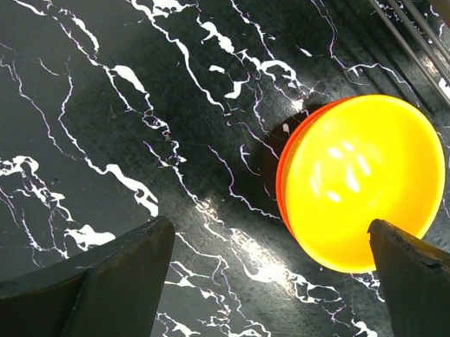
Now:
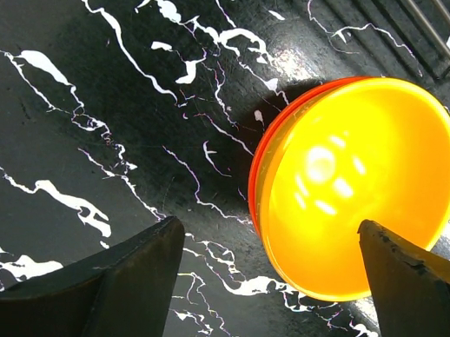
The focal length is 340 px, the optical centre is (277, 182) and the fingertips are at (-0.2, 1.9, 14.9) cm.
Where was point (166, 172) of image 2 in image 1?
[208, 167]
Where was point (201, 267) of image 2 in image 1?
[226, 252]
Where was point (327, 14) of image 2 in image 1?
[344, 54]
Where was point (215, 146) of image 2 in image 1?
[249, 149]
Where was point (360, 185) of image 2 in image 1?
[366, 184]
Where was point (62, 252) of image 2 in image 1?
[116, 225]
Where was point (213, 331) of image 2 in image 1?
[230, 312]
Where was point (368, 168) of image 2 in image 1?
[372, 170]
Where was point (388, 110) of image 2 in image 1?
[387, 122]
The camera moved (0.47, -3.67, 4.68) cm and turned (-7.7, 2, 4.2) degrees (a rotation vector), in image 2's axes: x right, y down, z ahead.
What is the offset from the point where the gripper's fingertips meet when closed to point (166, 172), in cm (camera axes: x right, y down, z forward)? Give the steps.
Match in image 1: (208, 167)
Lens distortion: small
Corrected for the turn = (208, 167) rotated by (7.7, -2, -4.2) degrees = (192, 126)
Parallax in y = 126 - 172 = -46 px
Pixels from centre = 126 - 182 = -56 px
Depth = (focal length · move down - pixels from centre · move ahead) / parallax = (340 · (-3.67) - (-56) · 4.68) / (-46) = (-1247.8 - (-262.08)) / (-46) = -985.72 / (-46) = 21.4 cm
Right of the camera = (x - centre x) · depth / focal length = (166 - 277) · 21.4 / 340 = -7.0 cm
Down from the camera = (y - centre y) · depth / focal length = (172 - 182) · 21.4 / 340 = -0.6 cm
Offset = (right, down, depth) - fingertips = (-7.0, -0.6, 21.4) - (-0.2, 1.9, 14.9) = (-6.8, -2.5, 6.5) cm
Is that point where the fingertips would close? no
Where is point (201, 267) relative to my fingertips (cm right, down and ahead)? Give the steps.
Match in image 1: (226, 252)
Lens distortion: small
Corrected for the turn = (226, 252) rotated by (7.7, -2, -4.2) degrees = (218, 210)
Parallax in y = 210 - 267 = -57 px
Pixels from centre = 210 - 182 = 28 px
Depth = (focal length · move down - pixels from centre · move ahead) / parallax = (340 · (-3.67) - 28 · 4.68) / (-57) = (-1247.8 - 131.04) / (-57) = -1378.84 / (-57) = 24.2 cm
Right of the camera = (x - centre x) · depth / focal length = (201 - 277) · 24.2 / 340 = -5.4 cm
Down from the camera = (y - centre y) · depth / focal length = (267 - 182) · 24.2 / 340 = 6.0 cm
Offset = (right, down, depth) - fingertips = (-5.4, 6.0, 24.2) - (-0.2, 1.9, 14.9) = (-5.2, 4.1, 9.3) cm
Is that point where the fingertips would close? no
